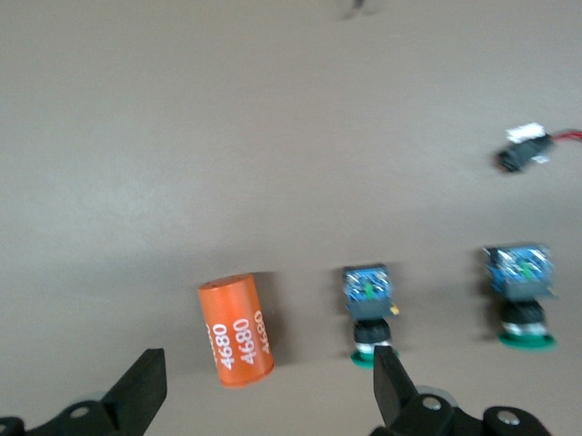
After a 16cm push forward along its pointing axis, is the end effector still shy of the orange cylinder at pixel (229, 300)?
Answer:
No
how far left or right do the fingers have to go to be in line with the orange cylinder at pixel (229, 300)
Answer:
4cm left, roughly.
